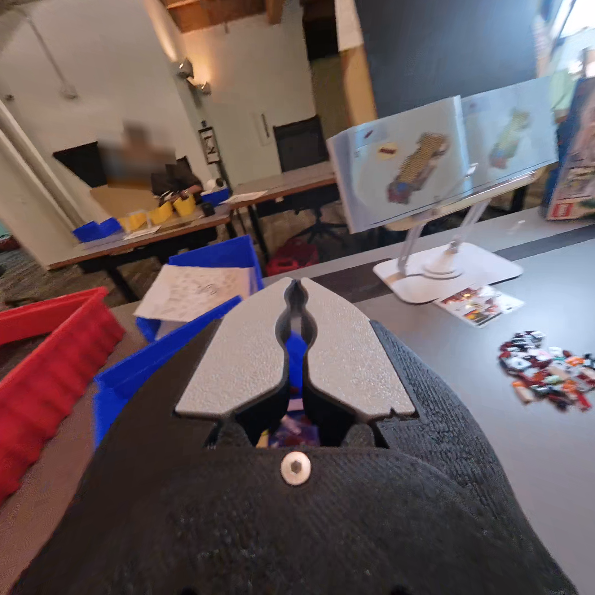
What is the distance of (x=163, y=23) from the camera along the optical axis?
12.130 ft

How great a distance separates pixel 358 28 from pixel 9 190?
5274 millimetres

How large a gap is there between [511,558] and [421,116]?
412mm

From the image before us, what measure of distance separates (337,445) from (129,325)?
0.512 m

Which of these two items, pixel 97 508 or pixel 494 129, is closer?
pixel 97 508

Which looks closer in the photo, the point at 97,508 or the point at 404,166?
the point at 97,508

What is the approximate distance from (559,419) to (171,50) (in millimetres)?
5651

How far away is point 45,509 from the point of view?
0.275m

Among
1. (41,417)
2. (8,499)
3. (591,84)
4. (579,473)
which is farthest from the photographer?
(591,84)

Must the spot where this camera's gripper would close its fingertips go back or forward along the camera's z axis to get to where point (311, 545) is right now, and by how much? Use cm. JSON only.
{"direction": "back", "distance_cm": 10.4}

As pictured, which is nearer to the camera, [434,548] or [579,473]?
[434,548]

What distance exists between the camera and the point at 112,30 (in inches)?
121.98

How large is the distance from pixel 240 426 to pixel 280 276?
58.4 cm

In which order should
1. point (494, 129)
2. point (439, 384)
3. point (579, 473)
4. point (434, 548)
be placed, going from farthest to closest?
point (494, 129) → point (579, 473) → point (439, 384) → point (434, 548)

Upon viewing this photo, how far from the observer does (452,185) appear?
353mm

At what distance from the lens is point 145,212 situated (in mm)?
1752

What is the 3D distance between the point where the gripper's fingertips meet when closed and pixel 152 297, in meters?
0.418

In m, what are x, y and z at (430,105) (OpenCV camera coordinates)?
(0.170, -0.245, 0.319)

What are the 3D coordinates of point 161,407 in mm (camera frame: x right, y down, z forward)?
(-35, 29, 65)

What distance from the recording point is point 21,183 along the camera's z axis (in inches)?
142.30

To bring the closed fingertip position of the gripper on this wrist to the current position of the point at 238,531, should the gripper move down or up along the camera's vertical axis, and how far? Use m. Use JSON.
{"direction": "down", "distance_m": 0.048}

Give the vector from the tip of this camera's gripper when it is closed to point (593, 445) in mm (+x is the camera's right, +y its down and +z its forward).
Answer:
(276, 147, 88)

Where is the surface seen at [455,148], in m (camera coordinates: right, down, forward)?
(0.215, -0.204, 0.341)

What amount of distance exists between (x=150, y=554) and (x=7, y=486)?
0.424m

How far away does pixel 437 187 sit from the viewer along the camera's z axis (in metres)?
0.349

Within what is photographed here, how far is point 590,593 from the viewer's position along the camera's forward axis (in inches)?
6.68

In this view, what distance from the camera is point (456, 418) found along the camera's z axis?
0.207 feet
